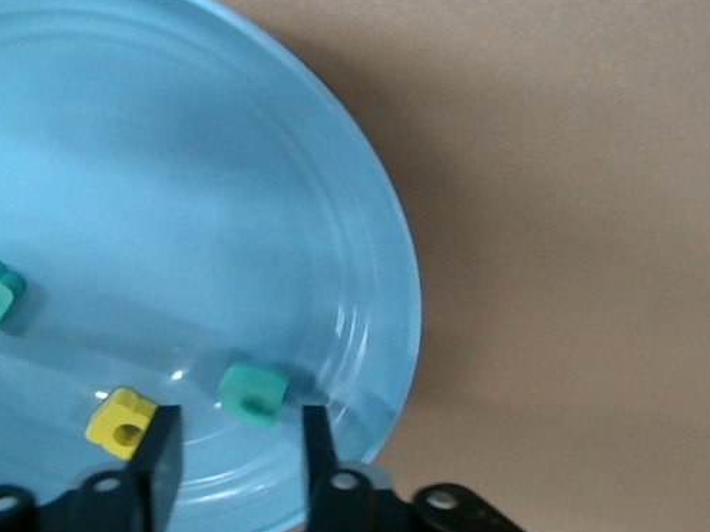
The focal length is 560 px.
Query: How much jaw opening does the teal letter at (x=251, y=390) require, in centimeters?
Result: 2.1 cm
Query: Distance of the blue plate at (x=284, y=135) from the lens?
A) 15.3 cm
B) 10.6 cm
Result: A
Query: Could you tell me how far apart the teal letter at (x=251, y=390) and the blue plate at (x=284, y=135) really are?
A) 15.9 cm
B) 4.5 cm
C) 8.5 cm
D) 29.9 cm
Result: C
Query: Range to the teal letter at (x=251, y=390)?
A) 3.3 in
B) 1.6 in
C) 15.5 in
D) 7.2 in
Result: D
